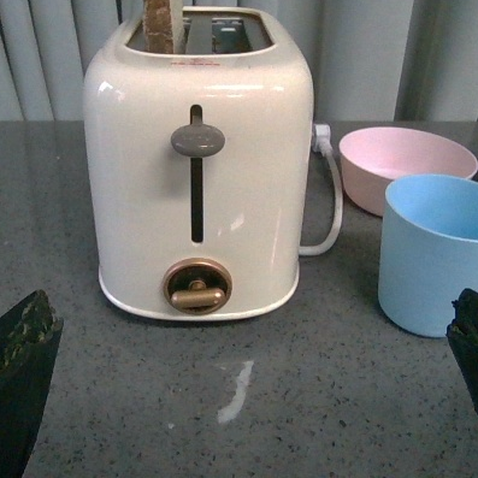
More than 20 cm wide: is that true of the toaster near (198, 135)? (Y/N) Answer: N
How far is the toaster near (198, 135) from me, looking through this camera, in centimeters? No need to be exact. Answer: 21 cm
